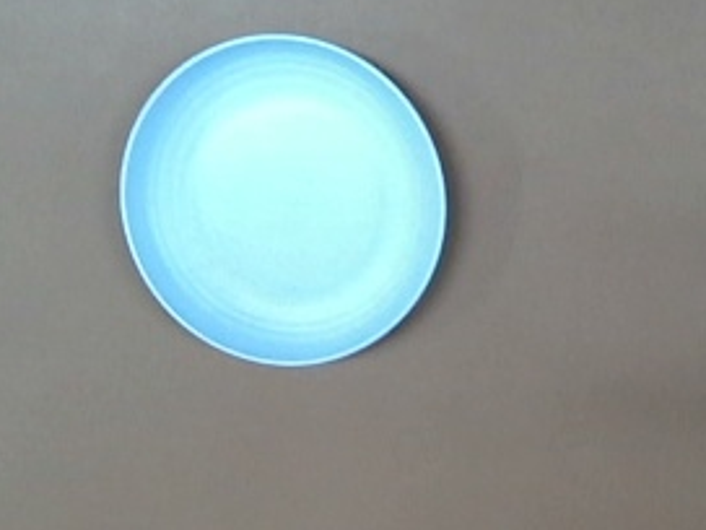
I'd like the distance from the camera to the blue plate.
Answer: 24.2 in.
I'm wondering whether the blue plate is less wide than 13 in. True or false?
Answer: True.
